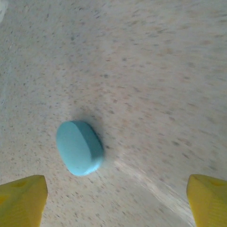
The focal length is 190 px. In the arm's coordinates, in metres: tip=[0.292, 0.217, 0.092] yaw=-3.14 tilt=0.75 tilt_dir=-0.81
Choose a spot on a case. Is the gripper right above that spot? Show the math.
Case: at (79, 148)
Where the gripper would land: (165, 159)
Gap right in the image ≈ -0.078 m
Gap up in the image ≈ 0.008 m
Image right, in the arm's axes = (cos(yaw), sin(yaw)) = (cos(-3.14), sin(-3.14)) = (-1.000, -0.002)
Image up, in the arm's axes = (-sin(yaw), cos(yaw)) = (0.002, -1.000)
Move = gap right × image right + gap up × image up = -0.078 × (-1.000, -0.002) + 0.008 × (0.002, -1.000) = (0.078, -0.008) m
Goal = tip + move = (0.292, 0.217) + (0.078, -0.008) = (0.370, 0.209) m
Length of the move = √(0.078² + (-0.008)²) = 0.078 m
Lined up (within 0.02 m)? 0.078 ≥ 0.02, so no
